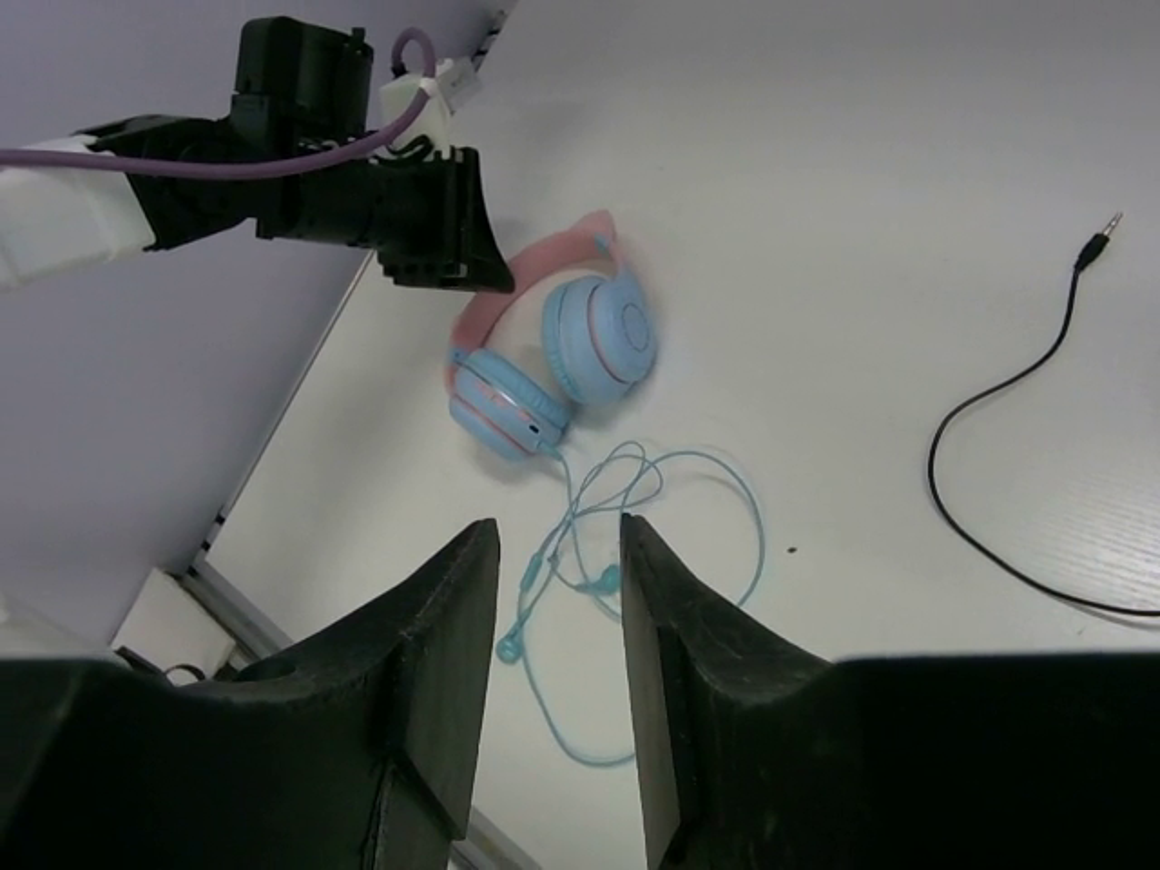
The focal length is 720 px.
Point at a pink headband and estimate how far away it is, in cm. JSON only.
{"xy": [573, 245], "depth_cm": 58.3}
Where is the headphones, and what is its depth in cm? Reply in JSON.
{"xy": [599, 336], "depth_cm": 46.0}
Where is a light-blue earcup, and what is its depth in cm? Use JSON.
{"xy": [501, 406], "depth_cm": 48.4}
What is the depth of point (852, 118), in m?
0.49
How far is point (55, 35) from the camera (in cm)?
56.9
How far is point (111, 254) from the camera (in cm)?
35.3
